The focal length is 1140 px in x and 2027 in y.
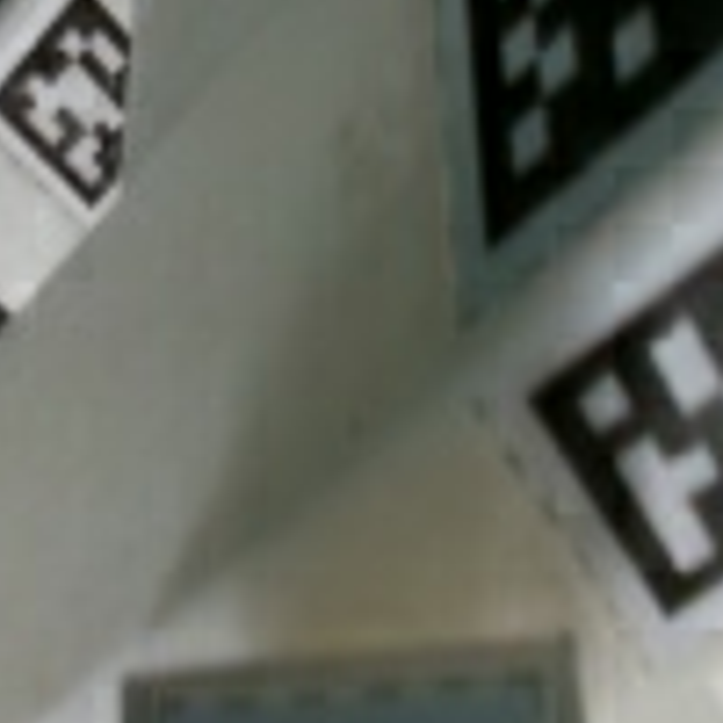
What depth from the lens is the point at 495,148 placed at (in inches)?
3.14

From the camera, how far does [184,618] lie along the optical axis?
3.42 inches

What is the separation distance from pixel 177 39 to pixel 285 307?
30 mm

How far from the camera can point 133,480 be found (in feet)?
0.308

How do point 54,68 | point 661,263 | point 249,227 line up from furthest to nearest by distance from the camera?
point 54,68 > point 249,227 > point 661,263

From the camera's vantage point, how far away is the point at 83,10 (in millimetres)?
148

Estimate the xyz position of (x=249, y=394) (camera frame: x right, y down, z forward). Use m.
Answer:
(-0.009, 0.001, 0.088)

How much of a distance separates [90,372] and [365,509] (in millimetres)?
32

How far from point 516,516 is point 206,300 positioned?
2.8cm

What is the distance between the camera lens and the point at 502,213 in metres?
0.078

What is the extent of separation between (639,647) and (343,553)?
24 mm

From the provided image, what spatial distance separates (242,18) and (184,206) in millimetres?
12

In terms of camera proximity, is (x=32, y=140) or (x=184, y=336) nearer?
(x=184, y=336)

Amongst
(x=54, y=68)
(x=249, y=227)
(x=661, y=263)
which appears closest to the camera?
(x=661, y=263)

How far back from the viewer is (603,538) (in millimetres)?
84

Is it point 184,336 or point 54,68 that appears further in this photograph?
point 54,68

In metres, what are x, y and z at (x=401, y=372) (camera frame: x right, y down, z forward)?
(0.003, 0.000, 0.080)

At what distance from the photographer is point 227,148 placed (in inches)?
3.88

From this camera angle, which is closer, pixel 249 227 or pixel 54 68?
pixel 249 227

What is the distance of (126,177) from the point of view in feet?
0.353

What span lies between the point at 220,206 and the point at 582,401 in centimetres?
3.4

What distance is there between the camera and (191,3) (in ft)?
0.365

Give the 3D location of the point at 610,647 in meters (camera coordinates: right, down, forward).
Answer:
(0.019, 0.012, 0.090)
